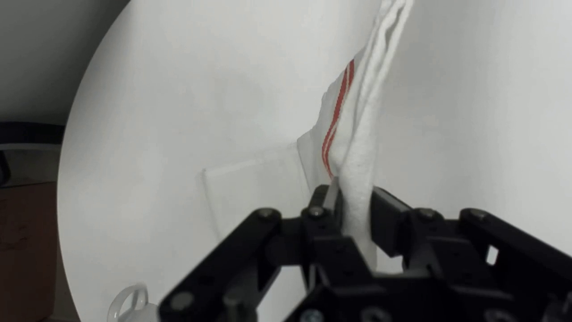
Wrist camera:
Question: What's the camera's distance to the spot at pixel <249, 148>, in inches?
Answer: 19.3 inches

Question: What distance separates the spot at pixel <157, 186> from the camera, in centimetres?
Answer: 51.2 centimetres

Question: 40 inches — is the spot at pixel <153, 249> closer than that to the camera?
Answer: yep

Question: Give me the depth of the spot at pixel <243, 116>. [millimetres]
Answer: 490 millimetres

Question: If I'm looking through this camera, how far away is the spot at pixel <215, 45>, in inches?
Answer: 19.5 inches

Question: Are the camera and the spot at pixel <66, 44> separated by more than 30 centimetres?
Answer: yep

